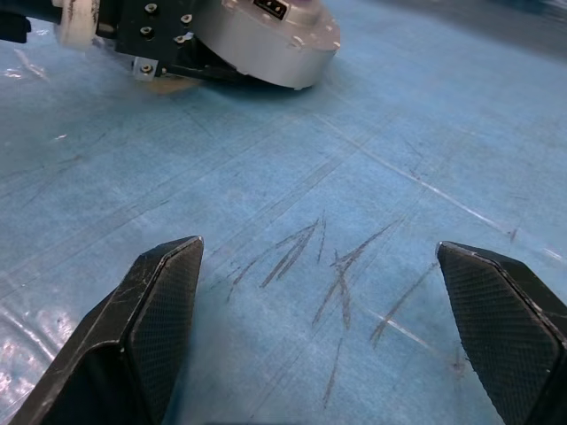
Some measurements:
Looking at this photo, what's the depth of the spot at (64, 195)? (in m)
0.131 meters, roughly.

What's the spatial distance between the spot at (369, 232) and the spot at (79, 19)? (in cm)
Best guess: 14.5 centimeters.

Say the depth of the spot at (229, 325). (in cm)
About 10.3 centimeters from the camera.

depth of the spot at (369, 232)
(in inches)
Roughly 5.3 inches.

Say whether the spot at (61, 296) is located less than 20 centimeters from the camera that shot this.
Yes

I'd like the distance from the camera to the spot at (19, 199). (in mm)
127 millimeters from the camera.

